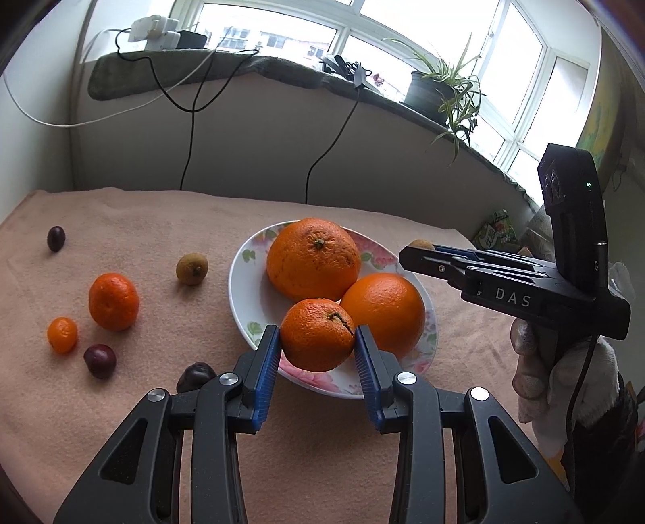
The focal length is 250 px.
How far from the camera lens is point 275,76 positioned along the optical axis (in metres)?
0.31

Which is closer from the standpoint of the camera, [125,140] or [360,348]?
[360,348]

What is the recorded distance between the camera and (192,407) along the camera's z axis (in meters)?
0.06

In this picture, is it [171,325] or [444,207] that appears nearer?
[171,325]

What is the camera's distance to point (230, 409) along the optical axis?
0.212 ft

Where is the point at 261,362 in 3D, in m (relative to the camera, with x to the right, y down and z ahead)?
(-0.021, 0.036, 0.087)

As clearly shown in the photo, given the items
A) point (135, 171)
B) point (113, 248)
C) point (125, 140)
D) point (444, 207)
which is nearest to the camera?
point (113, 248)

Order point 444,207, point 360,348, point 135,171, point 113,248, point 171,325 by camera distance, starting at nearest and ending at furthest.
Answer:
1. point 360,348
2. point 171,325
3. point 113,248
4. point 135,171
5. point 444,207

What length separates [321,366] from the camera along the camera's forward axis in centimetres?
10.6

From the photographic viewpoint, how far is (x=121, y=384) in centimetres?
10.8

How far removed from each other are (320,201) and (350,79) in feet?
0.97

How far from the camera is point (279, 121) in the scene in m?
0.36

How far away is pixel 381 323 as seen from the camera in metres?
0.14

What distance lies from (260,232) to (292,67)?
1.020ft

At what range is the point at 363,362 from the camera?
0.310 feet

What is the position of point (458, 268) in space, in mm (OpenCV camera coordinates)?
(87, 0, 135)

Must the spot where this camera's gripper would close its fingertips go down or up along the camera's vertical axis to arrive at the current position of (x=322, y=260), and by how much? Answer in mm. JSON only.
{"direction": "up", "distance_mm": 40}

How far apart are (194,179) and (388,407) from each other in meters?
0.45

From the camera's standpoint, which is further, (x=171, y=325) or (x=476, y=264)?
(x=171, y=325)

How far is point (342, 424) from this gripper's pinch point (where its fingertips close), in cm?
7.2

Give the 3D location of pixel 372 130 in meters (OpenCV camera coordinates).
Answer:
(0.107, -0.269, 0.423)

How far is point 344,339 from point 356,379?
6.1cm

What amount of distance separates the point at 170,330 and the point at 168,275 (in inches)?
2.11

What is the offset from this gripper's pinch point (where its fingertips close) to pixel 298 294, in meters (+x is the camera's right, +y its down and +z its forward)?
(-0.014, -0.016, 0.045)

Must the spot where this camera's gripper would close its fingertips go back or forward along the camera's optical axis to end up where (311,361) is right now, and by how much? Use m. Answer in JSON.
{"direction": "back", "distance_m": 0.026}

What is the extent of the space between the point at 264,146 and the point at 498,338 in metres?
0.47

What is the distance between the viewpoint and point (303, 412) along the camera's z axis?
14.1 cm
